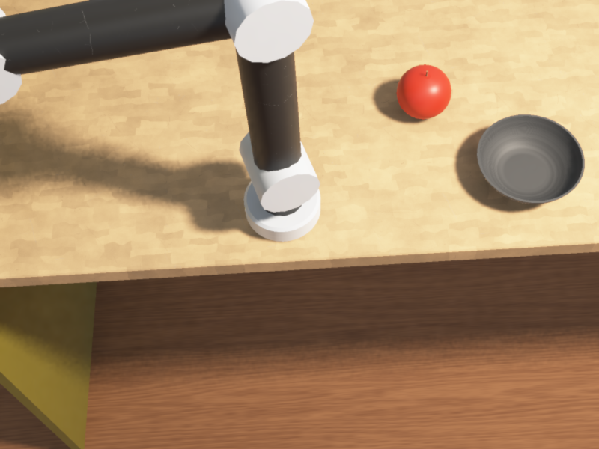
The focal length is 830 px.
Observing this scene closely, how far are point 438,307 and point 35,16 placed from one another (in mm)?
1396

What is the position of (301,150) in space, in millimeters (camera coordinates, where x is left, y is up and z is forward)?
(-2, 93, 1039)

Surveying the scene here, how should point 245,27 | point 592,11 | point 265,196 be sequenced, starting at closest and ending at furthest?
point 245,27, point 265,196, point 592,11

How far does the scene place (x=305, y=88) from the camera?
1254 millimetres

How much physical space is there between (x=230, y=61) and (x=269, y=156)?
13.88 inches

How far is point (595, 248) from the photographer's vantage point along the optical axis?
44.35 inches

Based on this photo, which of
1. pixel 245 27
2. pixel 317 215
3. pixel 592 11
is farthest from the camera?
pixel 592 11

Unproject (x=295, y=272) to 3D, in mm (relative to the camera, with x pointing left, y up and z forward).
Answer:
(10, -121, 2078)

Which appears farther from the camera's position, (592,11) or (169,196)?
(592,11)

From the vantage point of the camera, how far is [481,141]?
45.28 inches

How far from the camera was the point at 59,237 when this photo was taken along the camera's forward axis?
1.142 metres

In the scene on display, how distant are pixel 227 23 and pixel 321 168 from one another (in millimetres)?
429

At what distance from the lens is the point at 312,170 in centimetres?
102.8

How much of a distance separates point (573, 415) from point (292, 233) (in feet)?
3.553

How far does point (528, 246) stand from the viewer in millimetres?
1114

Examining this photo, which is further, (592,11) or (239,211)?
(592,11)

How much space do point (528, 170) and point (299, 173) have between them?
1.181 feet

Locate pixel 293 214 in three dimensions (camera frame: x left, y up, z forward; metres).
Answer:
(0.008, 0.013, 1.108)

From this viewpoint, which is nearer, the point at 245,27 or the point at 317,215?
the point at 245,27

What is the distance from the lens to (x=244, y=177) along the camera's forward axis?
3.872 feet

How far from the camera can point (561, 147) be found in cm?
116.4

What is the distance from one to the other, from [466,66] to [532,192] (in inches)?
9.40

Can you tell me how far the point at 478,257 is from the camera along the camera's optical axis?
1134 mm
